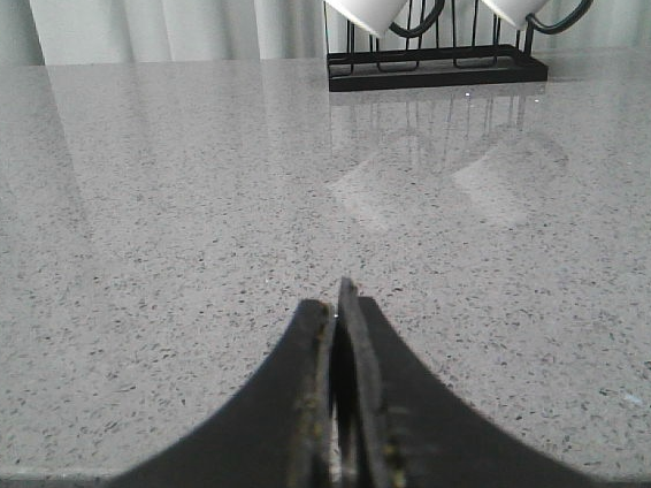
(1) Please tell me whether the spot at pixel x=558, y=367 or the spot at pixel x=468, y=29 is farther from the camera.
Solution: spot at pixel x=468, y=29
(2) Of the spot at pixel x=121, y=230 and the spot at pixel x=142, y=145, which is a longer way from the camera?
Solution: spot at pixel x=142, y=145
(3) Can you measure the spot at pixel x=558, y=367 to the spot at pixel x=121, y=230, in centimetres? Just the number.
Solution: 24.2
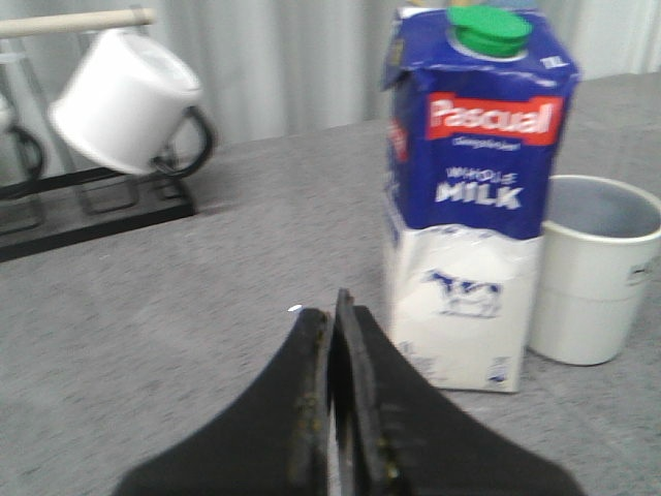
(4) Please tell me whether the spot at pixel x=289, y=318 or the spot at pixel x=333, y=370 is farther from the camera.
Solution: spot at pixel x=289, y=318
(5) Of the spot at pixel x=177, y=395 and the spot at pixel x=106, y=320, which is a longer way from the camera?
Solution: spot at pixel x=106, y=320
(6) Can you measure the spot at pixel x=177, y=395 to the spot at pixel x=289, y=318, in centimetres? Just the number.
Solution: 9.3
